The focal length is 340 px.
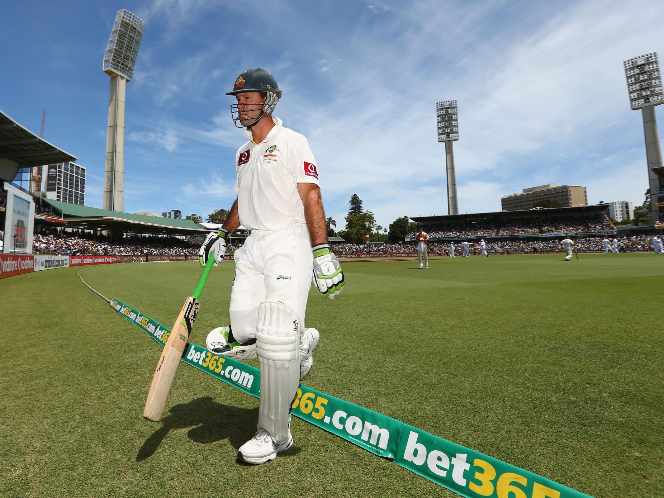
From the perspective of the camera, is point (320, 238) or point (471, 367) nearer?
point (320, 238)

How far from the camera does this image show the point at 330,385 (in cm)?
308

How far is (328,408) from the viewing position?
2.44 m

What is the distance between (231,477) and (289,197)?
1741 mm

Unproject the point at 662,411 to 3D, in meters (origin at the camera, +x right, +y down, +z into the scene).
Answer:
(2.36, 1.16, 2.42)

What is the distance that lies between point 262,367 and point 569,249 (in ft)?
95.0

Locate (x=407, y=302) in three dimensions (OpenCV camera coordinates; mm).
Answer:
(1667, 1184, 7567)

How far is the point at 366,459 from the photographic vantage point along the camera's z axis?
2.01 meters

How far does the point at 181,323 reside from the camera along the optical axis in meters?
2.38

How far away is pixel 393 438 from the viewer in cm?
206

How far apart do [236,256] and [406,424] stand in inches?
63.5

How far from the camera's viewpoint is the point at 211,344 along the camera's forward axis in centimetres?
260

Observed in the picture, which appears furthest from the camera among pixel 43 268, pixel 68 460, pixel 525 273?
pixel 43 268

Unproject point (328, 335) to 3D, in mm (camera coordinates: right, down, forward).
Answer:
(-45, 1243, 4958)

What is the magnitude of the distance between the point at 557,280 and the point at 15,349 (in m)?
13.3

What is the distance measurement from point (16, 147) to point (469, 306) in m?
41.9

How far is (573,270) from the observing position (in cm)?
1527

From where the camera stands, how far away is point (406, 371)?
11.2ft

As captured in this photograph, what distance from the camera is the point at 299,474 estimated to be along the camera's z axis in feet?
6.16

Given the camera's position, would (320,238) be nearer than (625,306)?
Yes

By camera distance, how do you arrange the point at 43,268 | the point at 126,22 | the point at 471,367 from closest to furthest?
1. the point at 471,367
2. the point at 43,268
3. the point at 126,22

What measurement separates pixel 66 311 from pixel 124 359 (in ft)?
14.2

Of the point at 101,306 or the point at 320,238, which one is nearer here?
the point at 320,238
